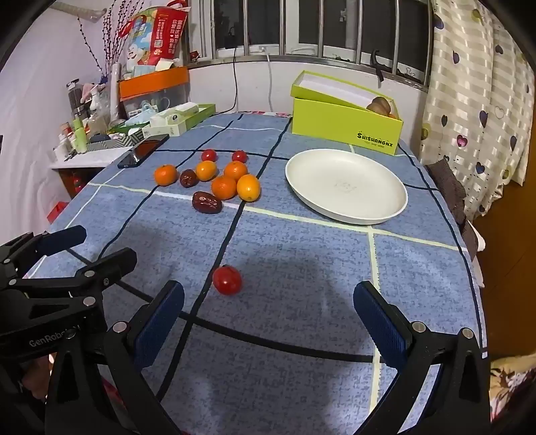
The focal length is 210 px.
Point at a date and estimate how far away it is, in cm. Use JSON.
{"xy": [205, 203], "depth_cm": 25.2}
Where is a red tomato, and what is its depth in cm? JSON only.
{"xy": [226, 277], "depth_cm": 17.7}
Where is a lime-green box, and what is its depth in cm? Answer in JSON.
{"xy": [330, 110], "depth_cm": 40.7}
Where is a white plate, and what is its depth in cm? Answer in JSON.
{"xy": [348, 187], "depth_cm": 29.7}
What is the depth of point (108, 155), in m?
0.476
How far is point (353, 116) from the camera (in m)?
0.398
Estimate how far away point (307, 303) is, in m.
0.175
